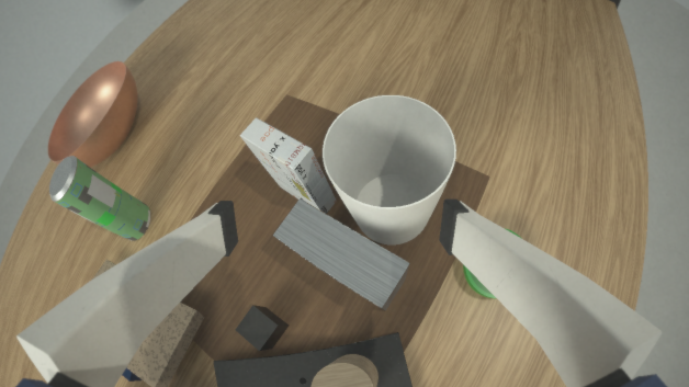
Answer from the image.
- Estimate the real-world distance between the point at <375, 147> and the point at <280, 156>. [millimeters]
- 87 mm
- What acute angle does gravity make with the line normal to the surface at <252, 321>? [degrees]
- 0 degrees
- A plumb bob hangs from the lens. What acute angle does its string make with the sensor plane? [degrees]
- 64 degrees
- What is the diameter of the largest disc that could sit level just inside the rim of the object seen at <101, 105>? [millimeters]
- 201 mm
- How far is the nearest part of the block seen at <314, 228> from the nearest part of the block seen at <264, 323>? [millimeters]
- 60 mm
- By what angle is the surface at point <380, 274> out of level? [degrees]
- 0 degrees
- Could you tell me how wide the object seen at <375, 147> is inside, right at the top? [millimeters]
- 83 mm
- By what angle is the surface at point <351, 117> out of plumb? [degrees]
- 3 degrees
